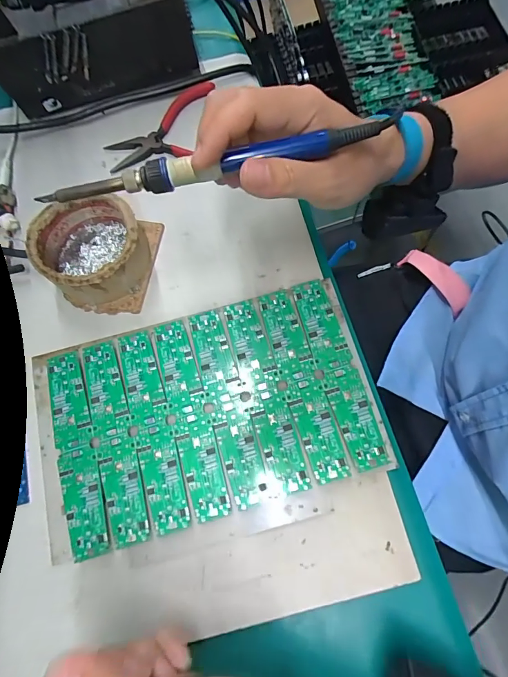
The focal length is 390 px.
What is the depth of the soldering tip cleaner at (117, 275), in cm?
31.3
